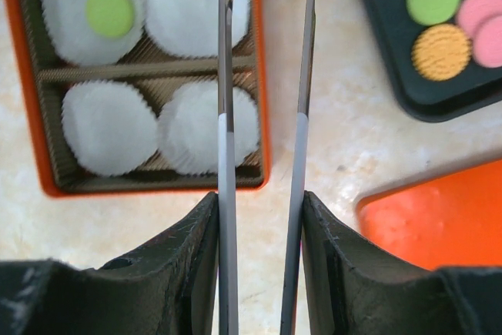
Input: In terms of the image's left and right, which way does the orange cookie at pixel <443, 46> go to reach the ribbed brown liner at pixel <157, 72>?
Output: left
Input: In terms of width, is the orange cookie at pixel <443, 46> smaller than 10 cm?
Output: Yes.
